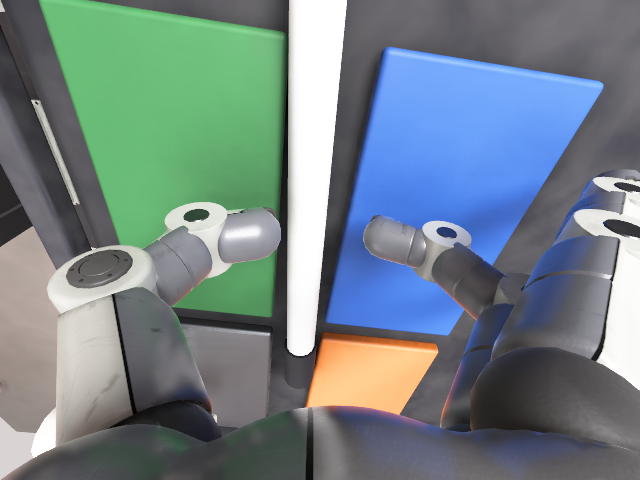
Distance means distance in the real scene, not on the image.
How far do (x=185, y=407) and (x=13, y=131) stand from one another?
162 mm

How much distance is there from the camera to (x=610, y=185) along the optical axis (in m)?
0.104

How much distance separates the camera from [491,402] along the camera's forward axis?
45 mm

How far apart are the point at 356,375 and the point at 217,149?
0.731 feet

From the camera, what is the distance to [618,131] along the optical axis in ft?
0.481

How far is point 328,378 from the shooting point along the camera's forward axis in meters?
0.268

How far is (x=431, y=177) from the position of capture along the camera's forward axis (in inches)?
6.00

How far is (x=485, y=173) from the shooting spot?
0.151 m

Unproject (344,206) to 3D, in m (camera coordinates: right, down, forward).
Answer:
(0.015, -0.020, 0.175)

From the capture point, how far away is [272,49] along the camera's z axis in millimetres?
122

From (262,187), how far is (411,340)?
183 mm

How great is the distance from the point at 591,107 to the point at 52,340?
2154mm

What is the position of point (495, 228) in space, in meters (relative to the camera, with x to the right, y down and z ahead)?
(0.103, -0.007, 0.170)

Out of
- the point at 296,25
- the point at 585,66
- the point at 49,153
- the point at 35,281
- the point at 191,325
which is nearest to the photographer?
the point at 296,25

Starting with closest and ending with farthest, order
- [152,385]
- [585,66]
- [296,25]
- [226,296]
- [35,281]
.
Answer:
[152,385], [296,25], [585,66], [226,296], [35,281]

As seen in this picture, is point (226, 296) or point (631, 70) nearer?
point (631, 70)

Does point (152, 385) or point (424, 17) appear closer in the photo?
point (152, 385)

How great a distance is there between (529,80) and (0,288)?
1.955 metres

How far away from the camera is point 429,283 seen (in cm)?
19.6

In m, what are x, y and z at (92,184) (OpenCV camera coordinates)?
(-0.134, -0.033, 0.171)

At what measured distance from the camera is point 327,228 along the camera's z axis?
0.184m

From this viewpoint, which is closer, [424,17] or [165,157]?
[424,17]

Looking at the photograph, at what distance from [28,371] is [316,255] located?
95.69 inches
